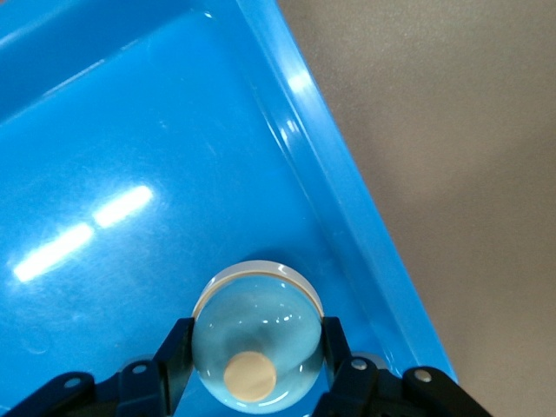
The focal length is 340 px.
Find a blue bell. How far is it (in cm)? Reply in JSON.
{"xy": [258, 342], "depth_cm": 12.7}
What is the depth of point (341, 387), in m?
0.097
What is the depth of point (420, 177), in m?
0.168
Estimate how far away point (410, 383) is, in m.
0.102
